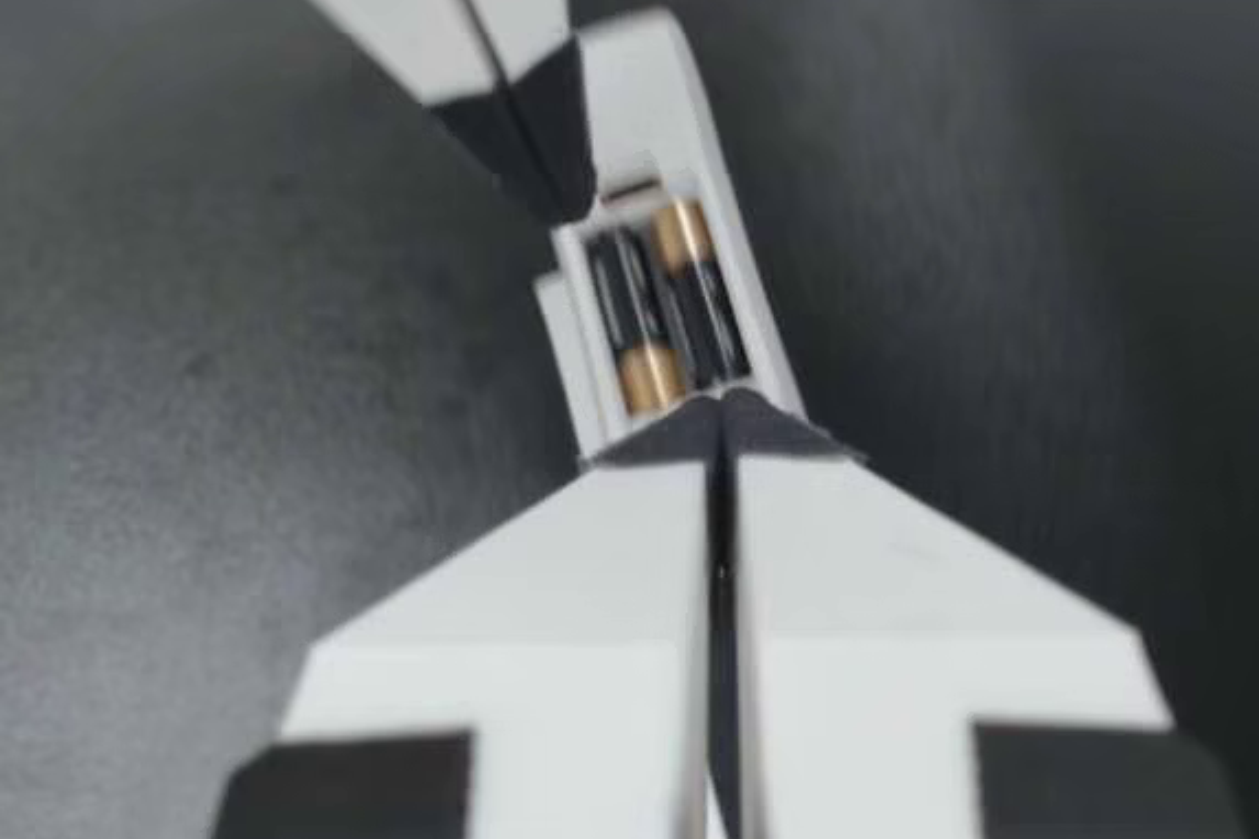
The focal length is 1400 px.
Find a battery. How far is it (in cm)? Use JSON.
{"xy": [647, 363], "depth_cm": 31.5}
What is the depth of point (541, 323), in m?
0.357
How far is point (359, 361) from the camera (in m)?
0.362
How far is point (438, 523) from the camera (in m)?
0.344
